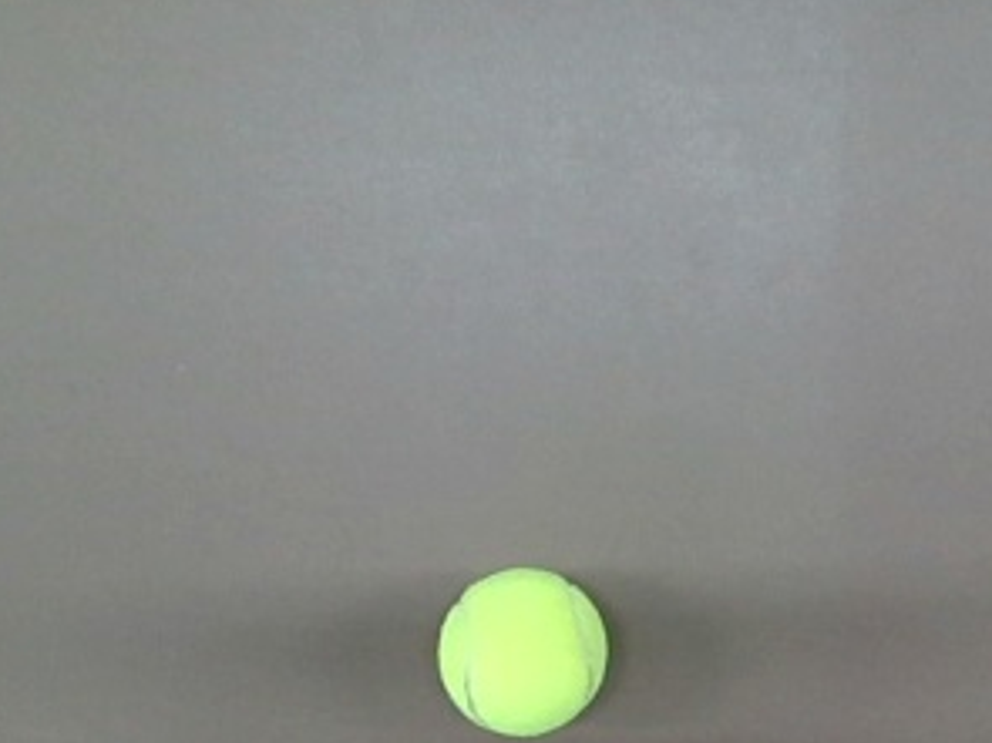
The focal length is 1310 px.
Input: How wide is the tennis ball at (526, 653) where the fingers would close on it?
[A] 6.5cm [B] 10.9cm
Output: A
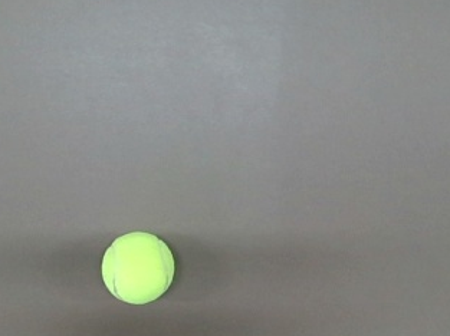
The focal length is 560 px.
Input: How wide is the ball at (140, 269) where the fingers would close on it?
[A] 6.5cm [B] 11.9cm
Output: A
